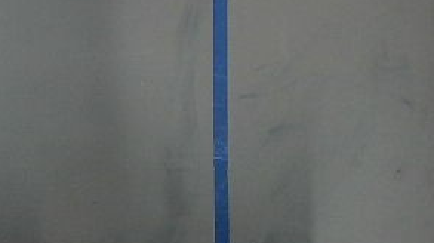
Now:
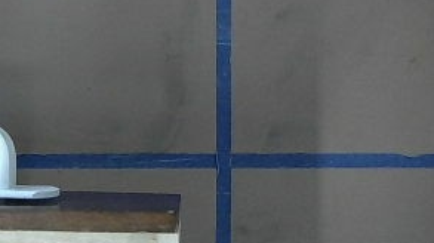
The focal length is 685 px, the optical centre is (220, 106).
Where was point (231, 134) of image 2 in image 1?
[229, 242]
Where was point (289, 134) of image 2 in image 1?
[283, 241]
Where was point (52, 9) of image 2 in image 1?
[59, 129]
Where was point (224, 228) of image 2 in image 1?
out of view
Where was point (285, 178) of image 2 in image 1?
out of view
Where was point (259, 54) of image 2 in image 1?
[254, 167]
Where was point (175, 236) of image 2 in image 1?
out of view
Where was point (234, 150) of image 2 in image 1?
out of view
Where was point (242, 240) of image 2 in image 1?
out of view
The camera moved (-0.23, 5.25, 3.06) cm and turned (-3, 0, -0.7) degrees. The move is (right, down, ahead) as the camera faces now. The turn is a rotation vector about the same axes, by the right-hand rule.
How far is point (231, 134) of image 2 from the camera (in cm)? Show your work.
Match in image 1: (229, 242)
Lens distortion: small
With the camera's turn undone = (229, 242) rotated by (3, 0, 0.7) degrees = (227, 205)
Disparity in y = 205 − 134 = 71 px
Pixels from centre = 205 − 106 = 99 px
Depth = (focal length × move down − pixels from centre × move ahead) / disparity = (685 × 5.25 − 99 × 3.06) / 71 = (3596.25 − 302.94) / 71 = 3293.31 / 71 = 46.4 cm
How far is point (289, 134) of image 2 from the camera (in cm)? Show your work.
Match in image 1: (283, 241)
Lens distortion: small
With the camera's turn undone = (283, 241) rotated by (3, 0, 0.7) degrees = (281, 205)
Disparity in y = 205 − 134 = 71 px
Pixels from centre = 205 − 106 = 99 px
Depth = (focal length × move down − pixels from centre × move ahead) / disparity = (685 × 5.25 − 99 × 3.06) / 71 = (3596.25 − 302.94) / 71 = 3293.31 / 71 = 46.4 cm
